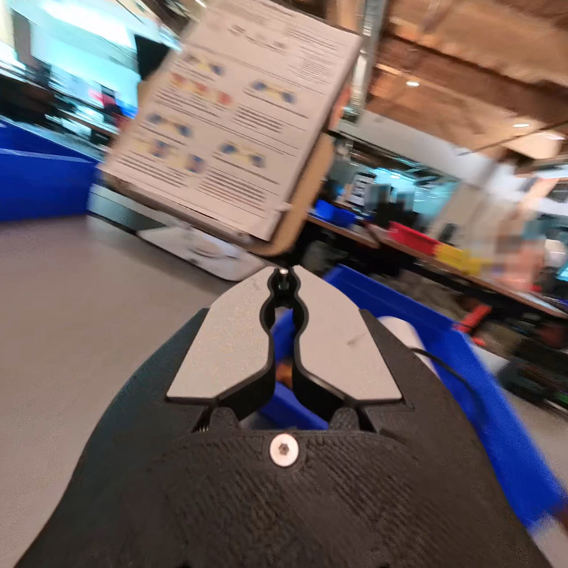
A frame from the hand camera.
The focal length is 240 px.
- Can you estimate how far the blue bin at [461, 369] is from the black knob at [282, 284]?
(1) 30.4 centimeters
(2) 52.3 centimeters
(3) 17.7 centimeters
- 1
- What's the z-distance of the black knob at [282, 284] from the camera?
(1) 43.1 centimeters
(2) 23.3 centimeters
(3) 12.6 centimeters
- 3
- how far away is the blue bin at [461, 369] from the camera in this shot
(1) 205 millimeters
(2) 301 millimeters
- 2
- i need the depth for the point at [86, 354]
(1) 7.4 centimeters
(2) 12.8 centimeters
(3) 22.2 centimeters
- 3
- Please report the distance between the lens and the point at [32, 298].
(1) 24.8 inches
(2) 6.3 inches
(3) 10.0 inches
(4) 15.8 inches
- 3
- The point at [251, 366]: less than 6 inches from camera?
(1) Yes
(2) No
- 1
